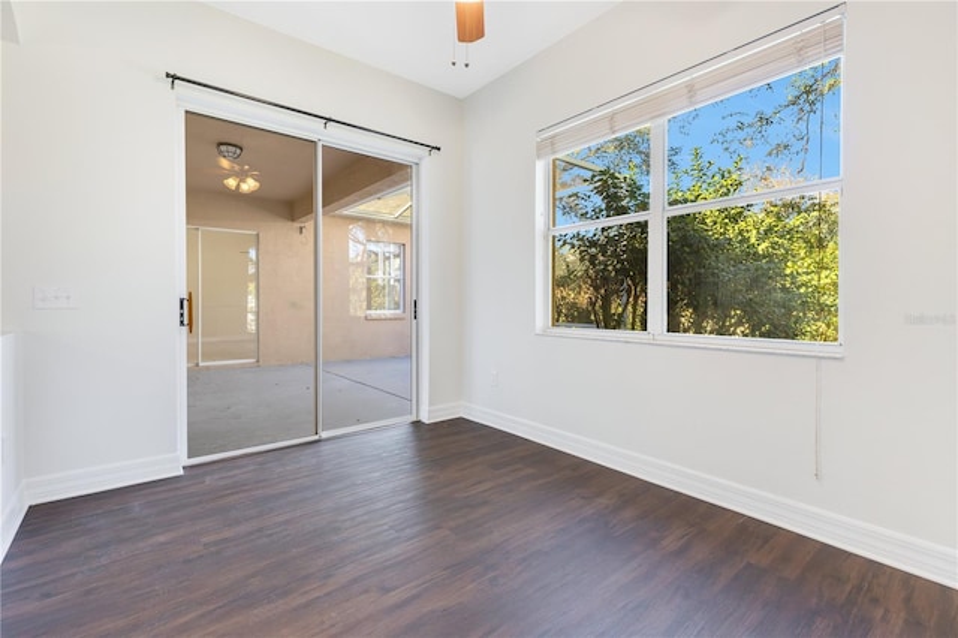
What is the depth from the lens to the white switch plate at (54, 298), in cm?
240.8
